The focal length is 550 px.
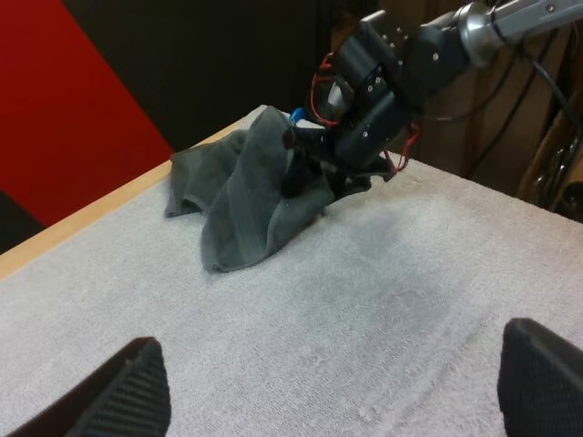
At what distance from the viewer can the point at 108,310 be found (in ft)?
1.688

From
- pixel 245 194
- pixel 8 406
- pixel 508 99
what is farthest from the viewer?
pixel 508 99

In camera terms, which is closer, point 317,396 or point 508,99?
point 317,396

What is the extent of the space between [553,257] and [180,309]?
0.387 metres

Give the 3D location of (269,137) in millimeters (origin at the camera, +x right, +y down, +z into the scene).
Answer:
(-42, -109, 661)

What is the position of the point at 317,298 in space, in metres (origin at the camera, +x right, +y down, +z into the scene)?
(0.013, 0.068, 0.537)

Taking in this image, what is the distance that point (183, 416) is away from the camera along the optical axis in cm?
45.1

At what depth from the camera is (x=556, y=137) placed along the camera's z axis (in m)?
0.797

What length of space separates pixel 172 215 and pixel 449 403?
0.339m

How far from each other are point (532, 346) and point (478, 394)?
0.424m

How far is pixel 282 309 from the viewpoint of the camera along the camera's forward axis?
1.726ft

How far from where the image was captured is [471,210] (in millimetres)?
631

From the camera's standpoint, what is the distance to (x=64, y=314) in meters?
0.509

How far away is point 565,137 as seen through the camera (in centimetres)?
79.2

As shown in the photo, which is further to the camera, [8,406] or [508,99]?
[508,99]

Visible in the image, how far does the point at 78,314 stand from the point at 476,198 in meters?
0.442

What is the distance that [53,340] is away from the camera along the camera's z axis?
0.491 m

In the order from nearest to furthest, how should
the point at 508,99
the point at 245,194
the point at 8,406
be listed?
the point at 8,406 < the point at 245,194 < the point at 508,99

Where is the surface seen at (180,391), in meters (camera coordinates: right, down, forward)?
(-0.103, 0.137, 0.465)

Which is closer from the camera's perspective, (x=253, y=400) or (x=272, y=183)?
(x=253, y=400)

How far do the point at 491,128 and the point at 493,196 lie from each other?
1.229ft

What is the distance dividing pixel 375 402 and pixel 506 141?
2.151 ft

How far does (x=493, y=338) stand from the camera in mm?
517
